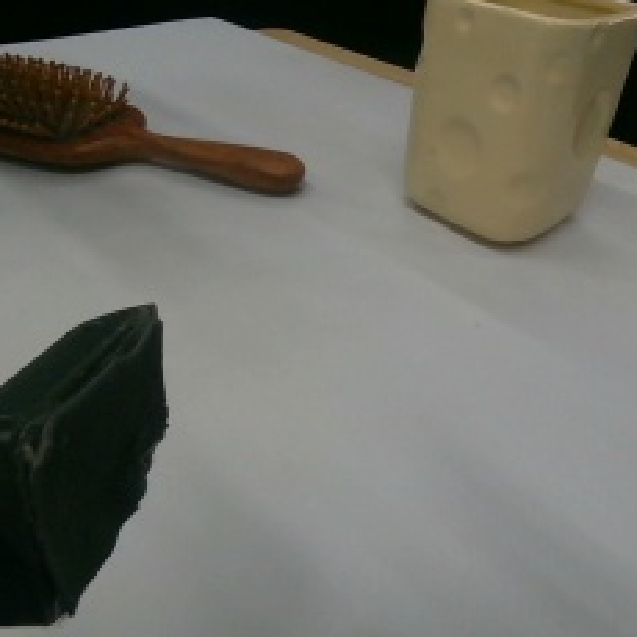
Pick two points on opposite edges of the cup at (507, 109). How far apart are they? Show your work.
True size ≈ 9.8 cm
Edge pixels: (413, 89), (608, 131)
Size in pixels = √((608 − 413)² + (131 − 89)²) = 199 px
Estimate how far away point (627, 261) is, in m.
0.310
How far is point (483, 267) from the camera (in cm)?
29.5
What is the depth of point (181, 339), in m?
0.236
